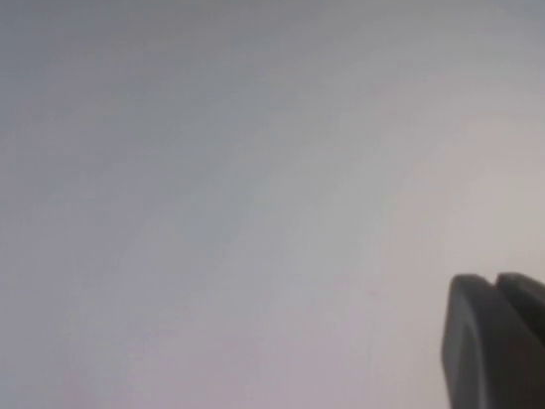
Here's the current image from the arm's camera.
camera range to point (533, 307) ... 9.7cm
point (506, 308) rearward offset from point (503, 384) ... 2.4cm
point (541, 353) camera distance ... 8.1cm
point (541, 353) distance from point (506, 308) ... 1.5cm
